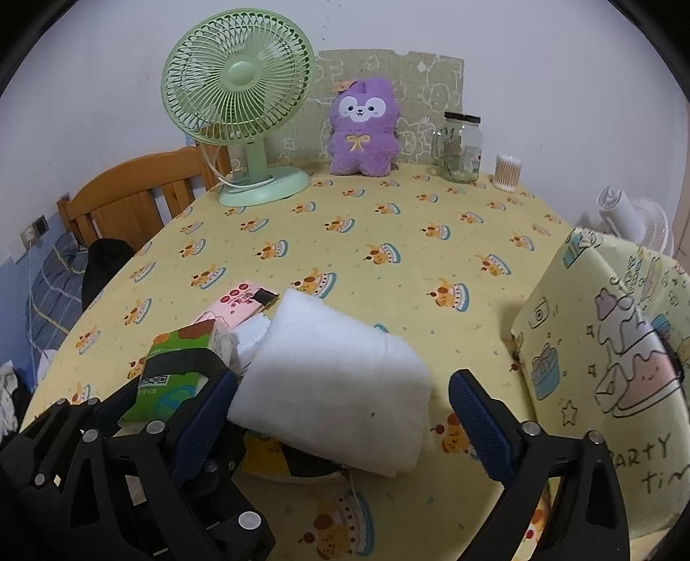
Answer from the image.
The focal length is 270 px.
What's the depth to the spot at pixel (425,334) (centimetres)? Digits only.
18.4
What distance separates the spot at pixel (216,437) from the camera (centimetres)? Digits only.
8.3
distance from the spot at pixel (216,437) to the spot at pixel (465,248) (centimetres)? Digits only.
28.3
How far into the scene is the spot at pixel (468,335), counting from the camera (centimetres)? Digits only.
18.0
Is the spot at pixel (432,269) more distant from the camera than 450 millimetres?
no
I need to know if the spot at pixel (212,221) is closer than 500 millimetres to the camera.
yes
